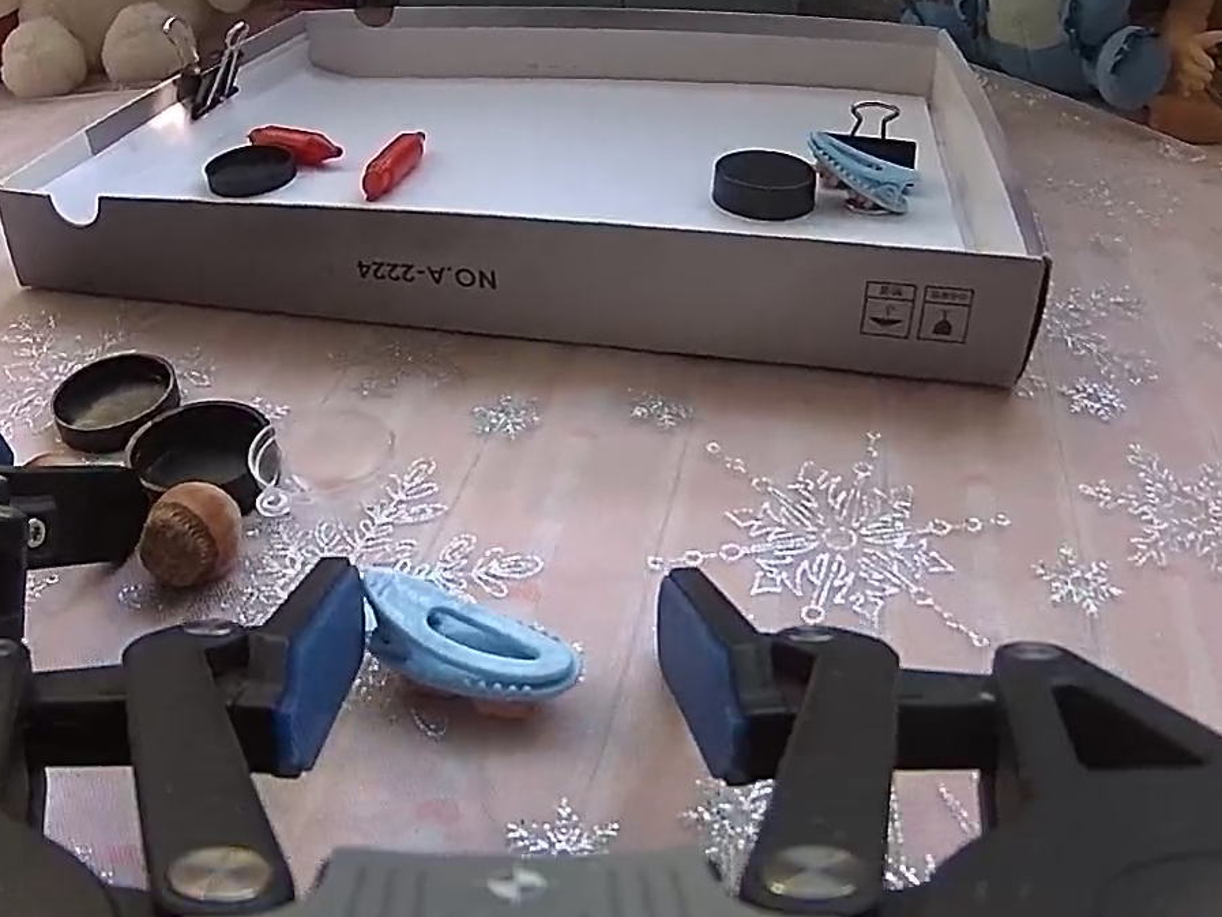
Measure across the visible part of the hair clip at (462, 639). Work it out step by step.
Physical size ≈ 1.5 cm
Edge pixels: (440, 691), (477, 606)
Apparent size = √((477 − 440)² + (691 − 606)²) = 93 px
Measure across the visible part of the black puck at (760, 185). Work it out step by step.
Physical size ≈ 3.3 cm
Edge pixels: (713, 185), (816, 185)
Apparent size = 816 − 713 = 103 px
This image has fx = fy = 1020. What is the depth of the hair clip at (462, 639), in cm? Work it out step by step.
Depth = focal length × physical size ÷ apparent size = 1020 × 1.5 ÷ 93 = 16.5 cm
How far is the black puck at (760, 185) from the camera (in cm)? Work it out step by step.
Depth = focal length × physical size ÷ apparent size = 1020 × 3.3 ÷ 103 = 32.7 cm
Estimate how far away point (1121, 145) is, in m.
0.37
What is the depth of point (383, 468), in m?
0.22
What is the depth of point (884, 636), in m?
0.17
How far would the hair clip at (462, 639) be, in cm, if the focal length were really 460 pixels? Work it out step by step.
Depth = focal length × physical size ÷ apparent size = 460 × 1.5 ÷ 93 = 7.4 cm
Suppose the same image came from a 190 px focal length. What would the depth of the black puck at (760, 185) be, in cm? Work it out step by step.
Depth = focal length × physical size ÷ apparent size = 190 × 3.3 ÷ 103 = 6.1 cm
